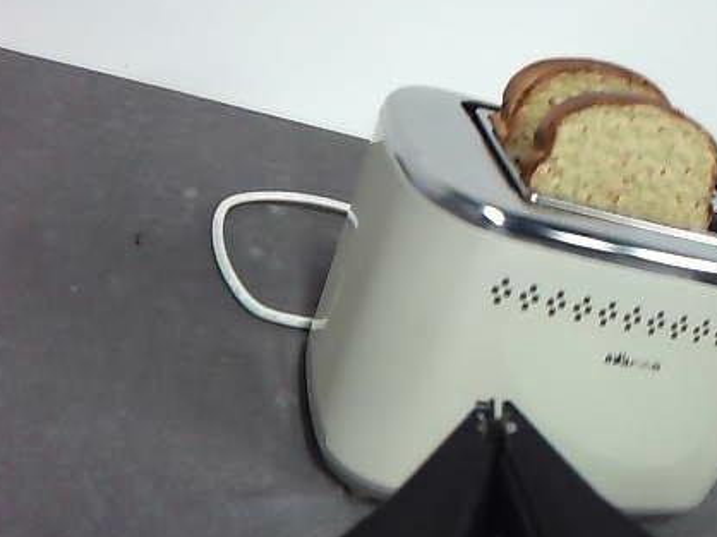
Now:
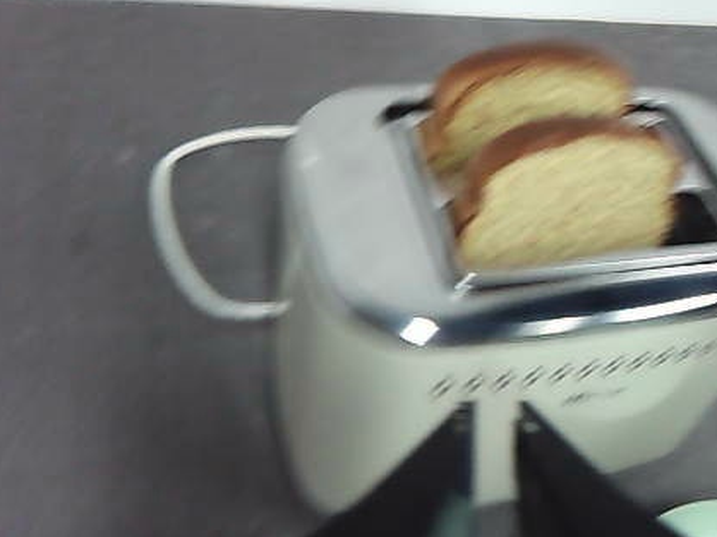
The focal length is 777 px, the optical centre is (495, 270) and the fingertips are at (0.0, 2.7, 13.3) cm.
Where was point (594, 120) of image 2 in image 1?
[649, 101]
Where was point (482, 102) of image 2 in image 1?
[549, 92]
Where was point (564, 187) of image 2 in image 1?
[619, 154]
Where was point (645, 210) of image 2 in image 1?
[686, 203]
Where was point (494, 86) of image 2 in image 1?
[561, 82]
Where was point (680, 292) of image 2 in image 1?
out of view
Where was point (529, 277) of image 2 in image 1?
[587, 211]
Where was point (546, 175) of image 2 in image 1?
[606, 136]
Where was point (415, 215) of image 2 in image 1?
[490, 151]
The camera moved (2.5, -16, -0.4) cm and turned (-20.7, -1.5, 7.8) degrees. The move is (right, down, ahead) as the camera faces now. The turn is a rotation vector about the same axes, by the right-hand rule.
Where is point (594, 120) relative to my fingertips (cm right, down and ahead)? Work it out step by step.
In image 1: (649, 101)
Lens distortion: small
Corrected for the turn = (649, 101) rotated by (20.7, 1.5, -7.8) degrees = (648, -262)
Disparity in y = -262 - 120 = -382 px
Pixels from centre = -262 - 270 = -532 px
Depth = (focal length × move down - pixels from centre × move ahead) / disparity = (777 × (-16) - (-532) × (-0.4)) / (-382) = (-12432 - 212.8) / (-382) = -12644.8 / (-382) = 33.1 cm
Right of the camera = (x - centre x) × depth / focal length = (594 - 495) × 33.1 / 777 = 4.2 cm
Down from the camera = (y - centre y) × depth / focal length = (120 - 270) × 33.1 / 777 = -6.4 cm
Offset = (right, down, depth) - fingertips = (4.2, -6.4, 33.1) - (0.0, 2.7, 13.3) = (4.2, -9.1, 19.8) cm
Between the fingers? no
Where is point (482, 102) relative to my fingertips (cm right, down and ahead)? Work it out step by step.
In image 1: (549, 92)
Lens distortion: small
Corrected for the turn = (549, 92) rotated by (20.7, 1.5, -7.8) degrees = (530, -255)
Disparity in y = -255 - 102 = -357 px
Pixels from centre = -255 - 270 = -525 px
Depth = (focal length × move down - pixels from centre × move ahead) / disparity = (777 × (-16) - (-525) × (-0.4)) / (-357) = (-12432 - 210) / (-357) = -12642 / (-357) = 35.4 cm
Right of the camera = (x - centre x) × depth / focal length = (482 - 495) × 35.4 / 777 = -0.6 cm
Down from the camera = (y - centre y) × depth / focal length = (102 - 270) × 35.4 / 777 = -7.7 cm
Offset = (right, down, depth) - fingertips = (-0.6, -7.7, 35.4) - (0.0, 2.7, 13.3) = (-0.6, -10.4, 22.1) cm
Between the fingers? no
